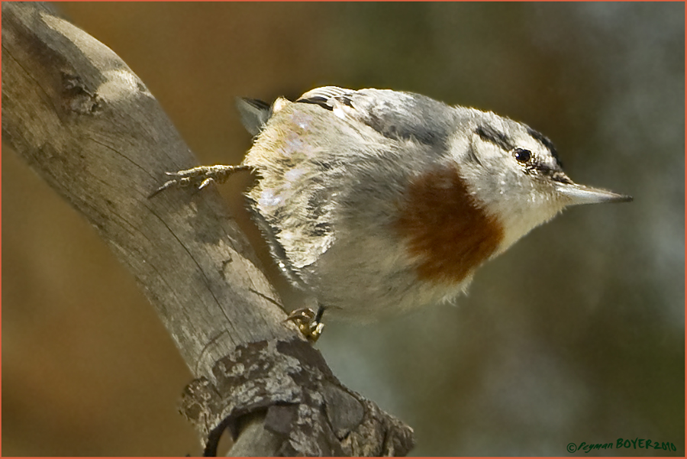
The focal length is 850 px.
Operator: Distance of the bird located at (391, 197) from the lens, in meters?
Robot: 0.195 m
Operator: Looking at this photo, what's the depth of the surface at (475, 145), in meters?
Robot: 0.206 m
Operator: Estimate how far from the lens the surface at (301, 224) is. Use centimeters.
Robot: 20.5 cm
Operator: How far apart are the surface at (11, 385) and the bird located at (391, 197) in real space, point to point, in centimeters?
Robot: 12.8 cm
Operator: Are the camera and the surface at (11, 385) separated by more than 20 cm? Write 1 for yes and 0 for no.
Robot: 1
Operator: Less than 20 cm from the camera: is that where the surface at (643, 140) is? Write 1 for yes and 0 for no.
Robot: 0
